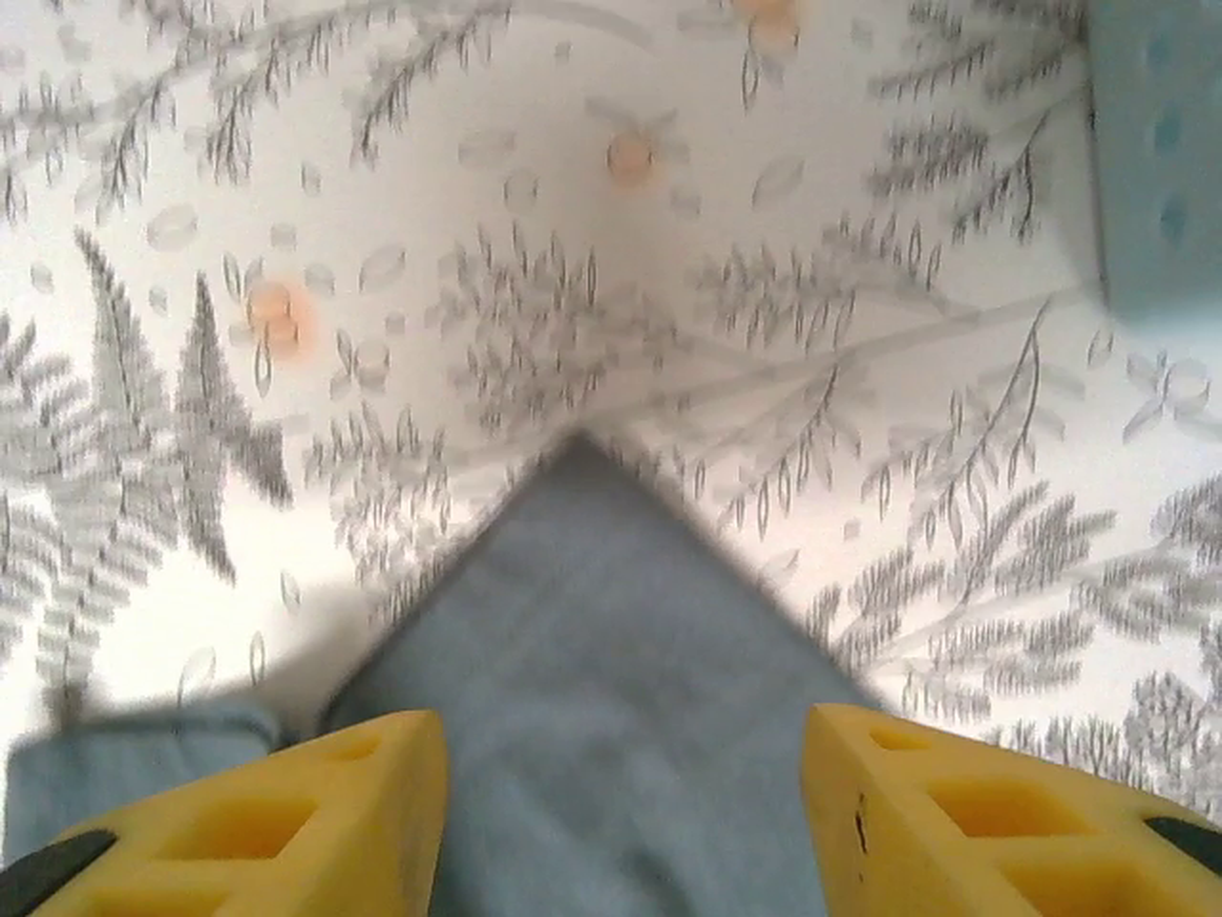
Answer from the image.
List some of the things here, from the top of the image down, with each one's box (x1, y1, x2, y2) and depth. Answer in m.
1. light blue plastic basket: [1088, 0, 1222, 319], 0.135 m
2. gray cloth: [325, 441, 873, 917], 0.145 m
3. gray cloth: [4, 703, 283, 864], 0.151 m

